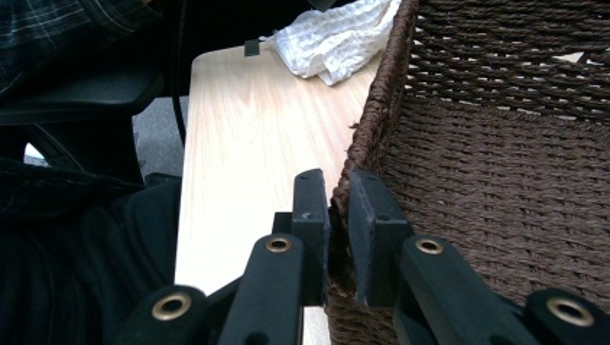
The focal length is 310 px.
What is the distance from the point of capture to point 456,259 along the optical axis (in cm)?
6.5

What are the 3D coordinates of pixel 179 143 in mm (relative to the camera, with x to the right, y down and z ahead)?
(-507, -117, 1267)

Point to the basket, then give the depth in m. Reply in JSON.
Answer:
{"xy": [505, 178], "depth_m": 0.240}

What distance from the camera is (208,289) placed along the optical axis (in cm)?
21.3

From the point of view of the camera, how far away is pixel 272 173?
0.916 feet

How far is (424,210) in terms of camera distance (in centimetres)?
22.7

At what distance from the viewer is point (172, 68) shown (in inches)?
15.29

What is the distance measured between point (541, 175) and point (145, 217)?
372 mm

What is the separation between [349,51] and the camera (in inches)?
14.02

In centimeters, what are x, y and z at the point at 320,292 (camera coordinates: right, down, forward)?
(0.4, 3.1, 8.0)

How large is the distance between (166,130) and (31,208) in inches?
44.35

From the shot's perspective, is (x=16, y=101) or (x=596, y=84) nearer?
(x=596, y=84)

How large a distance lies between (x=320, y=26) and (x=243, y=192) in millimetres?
223

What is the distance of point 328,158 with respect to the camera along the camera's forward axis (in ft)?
0.935

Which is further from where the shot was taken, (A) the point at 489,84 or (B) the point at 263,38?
(B) the point at 263,38

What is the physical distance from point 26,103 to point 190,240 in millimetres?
244

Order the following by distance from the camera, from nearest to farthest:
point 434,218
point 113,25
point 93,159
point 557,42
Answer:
point 434,218 → point 557,42 → point 113,25 → point 93,159

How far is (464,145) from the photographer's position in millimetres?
263
